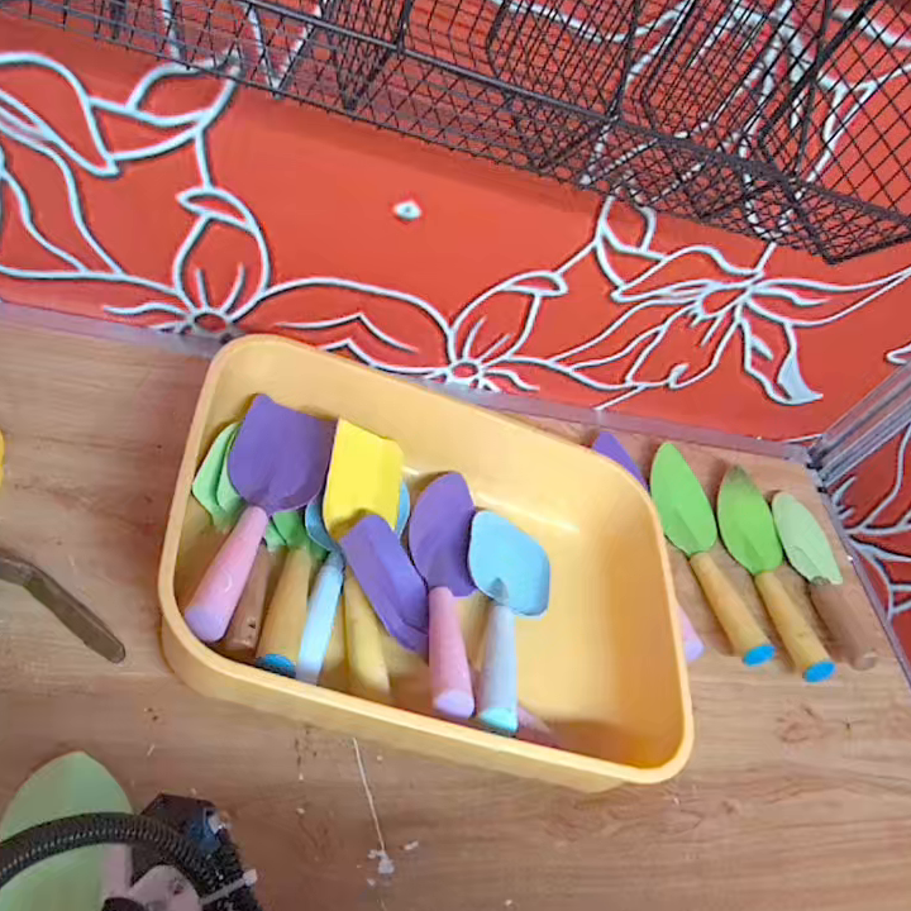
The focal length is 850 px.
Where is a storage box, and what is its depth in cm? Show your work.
Pixel: (602, 652)
Opposite edges: (175, 498), (679, 636)
Size in pixels = sqrt((679 - 175)^2 + (636 - 498)^2) = 523 px
True size ≈ 35.6 cm
Depth = focal length * true size / size in pixels = 850 * 35.6 / 523 = 57.9 cm
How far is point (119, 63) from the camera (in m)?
0.511
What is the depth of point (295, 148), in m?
0.572
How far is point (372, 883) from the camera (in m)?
0.494
